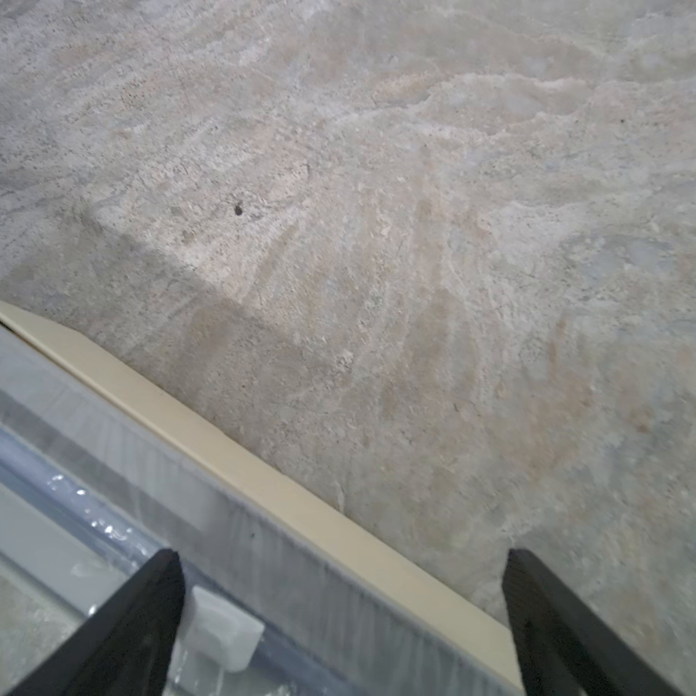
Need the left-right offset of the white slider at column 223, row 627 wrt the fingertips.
3.4 centimetres left
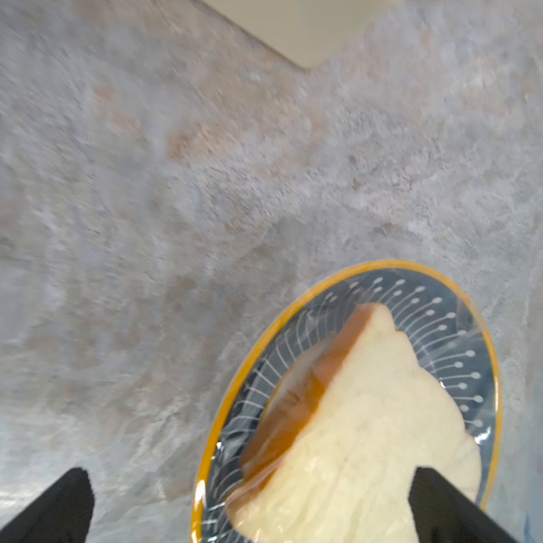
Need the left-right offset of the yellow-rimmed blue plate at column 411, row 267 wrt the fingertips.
8.2 centimetres right
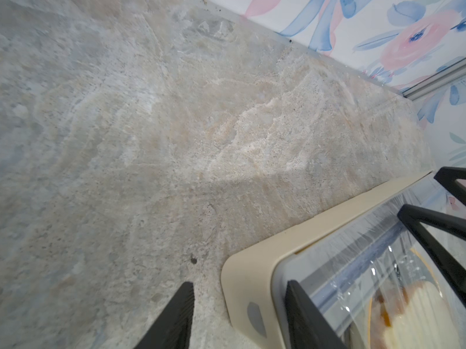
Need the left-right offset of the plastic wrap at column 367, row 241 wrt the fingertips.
9.3 centimetres right
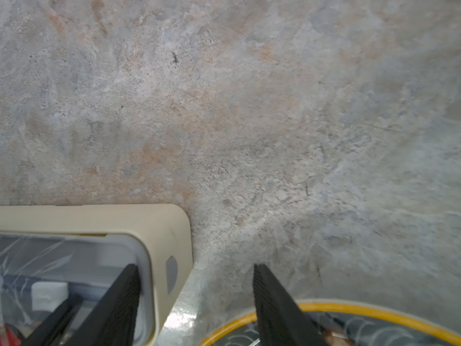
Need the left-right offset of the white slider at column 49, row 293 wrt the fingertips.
7.3 centimetres left
